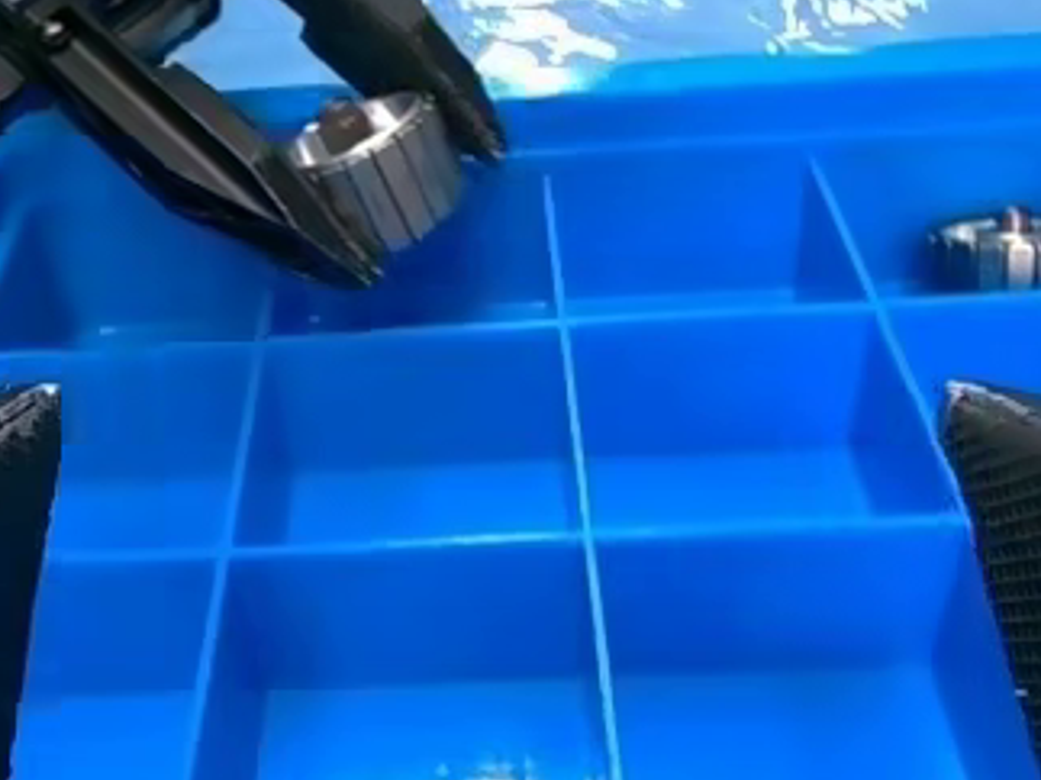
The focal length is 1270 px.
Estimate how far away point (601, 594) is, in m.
0.194
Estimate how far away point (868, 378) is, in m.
0.224
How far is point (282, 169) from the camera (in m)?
0.222
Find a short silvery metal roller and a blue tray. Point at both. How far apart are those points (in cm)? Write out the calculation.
Short silvery metal roller: at (381, 159), depth ≈ 22.5 cm
Blue tray: at (517, 678), depth ≈ 20.5 cm
Offset in the image plane ≈ 8.8 cm
Depth offset = 22.5 - 20.5 = 2.0 cm
Total distance = sqrt(offset in the image plane^2 + depth offset^2) = sqrt(8.8^2 + 2.0^2) = 9.0 cm
